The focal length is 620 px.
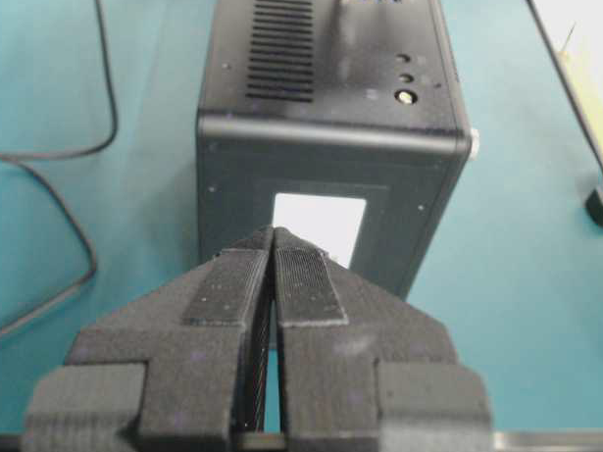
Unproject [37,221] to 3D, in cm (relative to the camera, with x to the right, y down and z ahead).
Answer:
(-19.6, -0.4, 45.8)

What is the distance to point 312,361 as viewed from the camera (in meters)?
0.079

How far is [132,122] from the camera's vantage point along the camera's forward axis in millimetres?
532

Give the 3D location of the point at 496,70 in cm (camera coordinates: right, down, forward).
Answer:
(19.8, -15.9, 63.6)

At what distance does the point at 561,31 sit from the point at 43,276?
0.590 metres

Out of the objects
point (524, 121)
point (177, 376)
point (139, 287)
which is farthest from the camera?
point (524, 121)

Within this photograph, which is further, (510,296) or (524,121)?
(524,121)

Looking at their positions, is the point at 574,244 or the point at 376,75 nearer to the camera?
the point at 376,75

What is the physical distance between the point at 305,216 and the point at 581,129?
0.402m

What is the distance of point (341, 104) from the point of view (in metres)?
0.270

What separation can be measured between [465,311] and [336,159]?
225 millimetres

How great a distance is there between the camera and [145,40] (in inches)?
23.79

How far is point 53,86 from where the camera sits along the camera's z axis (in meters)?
0.550

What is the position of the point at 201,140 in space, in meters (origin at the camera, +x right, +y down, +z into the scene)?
(-0.042, -0.036, 0.263)

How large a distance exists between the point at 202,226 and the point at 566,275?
1.010 ft

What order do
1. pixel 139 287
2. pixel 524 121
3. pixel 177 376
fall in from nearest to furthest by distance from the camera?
1. pixel 177 376
2. pixel 139 287
3. pixel 524 121

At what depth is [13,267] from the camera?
0.432 metres

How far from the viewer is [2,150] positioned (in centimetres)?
49.7

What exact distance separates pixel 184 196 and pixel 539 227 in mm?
286

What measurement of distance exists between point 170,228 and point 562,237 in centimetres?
31.1

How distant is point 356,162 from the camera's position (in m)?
0.273

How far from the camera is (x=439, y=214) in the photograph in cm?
30.1

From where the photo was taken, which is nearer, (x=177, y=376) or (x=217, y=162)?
(x=177, y=376)
